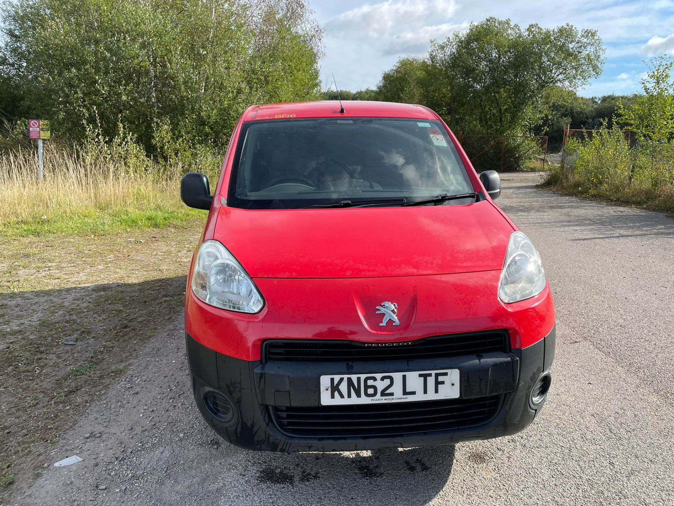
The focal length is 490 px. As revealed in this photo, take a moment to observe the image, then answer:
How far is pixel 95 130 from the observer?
12.2 m

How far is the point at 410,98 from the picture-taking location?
3819cm

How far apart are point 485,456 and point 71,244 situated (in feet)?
21.7

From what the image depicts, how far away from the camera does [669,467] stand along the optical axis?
2236 mm

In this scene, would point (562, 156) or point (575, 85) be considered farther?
point (575, 85)

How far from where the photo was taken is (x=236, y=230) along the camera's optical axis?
2.37 m

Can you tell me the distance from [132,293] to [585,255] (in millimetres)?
5450

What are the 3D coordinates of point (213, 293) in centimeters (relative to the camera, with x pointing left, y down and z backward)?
(53, 17, -209)

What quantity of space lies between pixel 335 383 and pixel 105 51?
13851 millimetres

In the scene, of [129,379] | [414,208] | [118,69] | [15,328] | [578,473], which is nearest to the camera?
[578,473]

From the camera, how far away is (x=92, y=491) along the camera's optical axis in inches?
83.0

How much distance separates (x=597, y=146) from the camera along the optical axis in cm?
1289

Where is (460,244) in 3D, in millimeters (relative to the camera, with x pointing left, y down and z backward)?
(-564, -38, -2236)

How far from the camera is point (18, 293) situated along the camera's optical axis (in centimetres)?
482

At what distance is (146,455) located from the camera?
2.36 m

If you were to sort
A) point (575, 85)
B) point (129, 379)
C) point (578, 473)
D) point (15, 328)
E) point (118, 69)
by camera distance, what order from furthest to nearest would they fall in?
point (575, 85) > point (118, 69) > point (15, 328) > point (129, 379) > point (578, 473)

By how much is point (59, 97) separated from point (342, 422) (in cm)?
1414

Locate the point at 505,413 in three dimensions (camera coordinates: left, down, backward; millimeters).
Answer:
(-678, 644, -1974)

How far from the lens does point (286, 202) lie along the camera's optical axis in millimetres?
2695

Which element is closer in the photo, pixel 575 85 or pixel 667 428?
pixel 667 428

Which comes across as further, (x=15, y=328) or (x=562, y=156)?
(x=562, y=156)

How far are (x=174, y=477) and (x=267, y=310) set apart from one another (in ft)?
3.07

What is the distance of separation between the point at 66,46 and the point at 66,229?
783 cm
